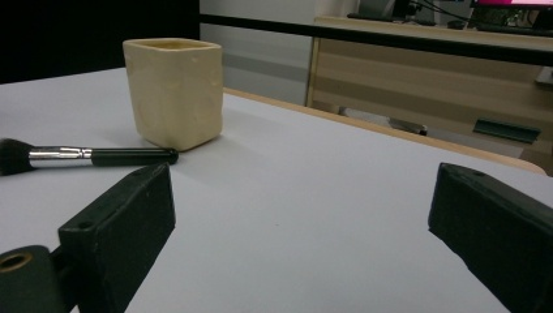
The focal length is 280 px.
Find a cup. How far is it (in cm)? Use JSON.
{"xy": [174, 64], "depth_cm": 26.5}
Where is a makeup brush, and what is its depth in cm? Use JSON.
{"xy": [24, 158], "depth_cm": 25.5}
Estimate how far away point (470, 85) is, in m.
1.188
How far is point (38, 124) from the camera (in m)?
0.356
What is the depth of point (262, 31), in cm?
158.7
